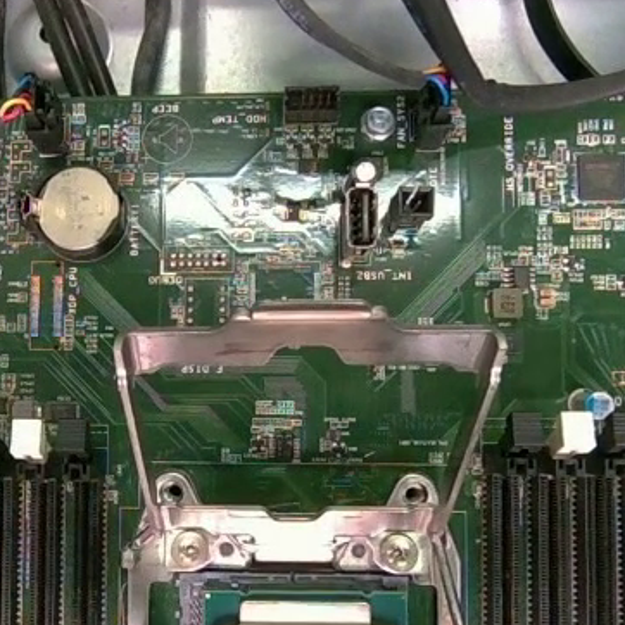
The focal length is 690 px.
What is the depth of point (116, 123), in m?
0.166
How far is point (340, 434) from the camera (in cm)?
15.9
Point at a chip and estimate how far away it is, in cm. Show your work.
Position in the image: (601, 171)
Endpoints: (602, 154), (602, 201)
Apparent size = 201 - 154 = 47 px
Physical size: about 1.1 cm
Depth = focal length * physical size / apparent size = 690 * 1.1 / 47 = 16.1 cm
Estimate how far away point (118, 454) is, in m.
0.162
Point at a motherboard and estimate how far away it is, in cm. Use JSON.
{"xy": [575, 263], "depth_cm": 15.8}
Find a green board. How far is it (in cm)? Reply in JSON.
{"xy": [606, 306], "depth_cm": 15.7}
